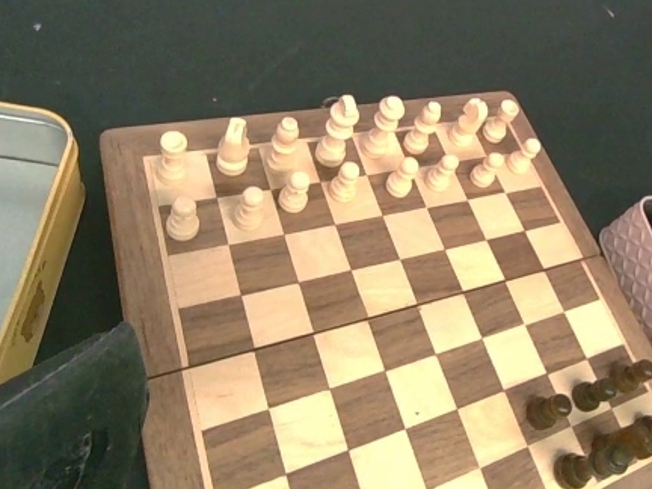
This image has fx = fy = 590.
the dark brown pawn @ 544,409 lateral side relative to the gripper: right
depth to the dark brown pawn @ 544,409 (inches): 12
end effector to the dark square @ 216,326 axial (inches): 6
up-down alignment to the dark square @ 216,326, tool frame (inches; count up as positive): -5
